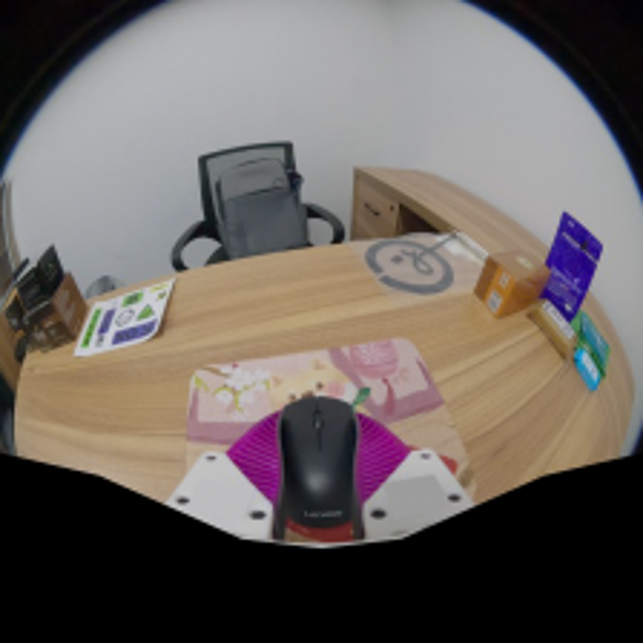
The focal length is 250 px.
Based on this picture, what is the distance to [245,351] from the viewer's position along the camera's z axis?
27.5cm

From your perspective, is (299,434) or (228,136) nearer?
(299,434)

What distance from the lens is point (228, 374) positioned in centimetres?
24.9

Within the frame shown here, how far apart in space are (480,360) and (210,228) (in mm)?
1059

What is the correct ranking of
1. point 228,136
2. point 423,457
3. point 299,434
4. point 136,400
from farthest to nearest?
point 228,136 → point 136,400 → point 299,434 → point 423,457

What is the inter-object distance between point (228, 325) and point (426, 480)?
28.2 centimetres

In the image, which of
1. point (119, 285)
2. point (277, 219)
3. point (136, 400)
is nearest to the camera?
point (136, 400)

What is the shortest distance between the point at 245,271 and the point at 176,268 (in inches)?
21.47

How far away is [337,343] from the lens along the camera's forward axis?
0.285 metres

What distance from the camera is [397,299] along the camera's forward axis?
341mm

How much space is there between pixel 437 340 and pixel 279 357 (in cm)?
19.1

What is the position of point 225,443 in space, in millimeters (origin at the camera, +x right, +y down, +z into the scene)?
(-87, 111, 195)

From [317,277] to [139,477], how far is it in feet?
1.170

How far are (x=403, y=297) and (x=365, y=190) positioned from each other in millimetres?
861

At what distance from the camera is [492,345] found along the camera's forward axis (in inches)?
11.07

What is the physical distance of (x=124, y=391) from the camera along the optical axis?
0.222 metres

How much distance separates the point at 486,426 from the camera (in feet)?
0.668

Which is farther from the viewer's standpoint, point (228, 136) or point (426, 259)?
point (228, 136)

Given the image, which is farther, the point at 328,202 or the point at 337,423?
the point at 328,202

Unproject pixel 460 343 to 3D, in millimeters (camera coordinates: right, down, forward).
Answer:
(177, 29, 286)

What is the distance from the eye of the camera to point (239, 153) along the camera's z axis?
85.5 cm

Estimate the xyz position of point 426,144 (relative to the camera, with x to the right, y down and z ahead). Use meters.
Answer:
(0.607, -1.019, 1.096)

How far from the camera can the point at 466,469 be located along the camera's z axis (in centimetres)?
17.2
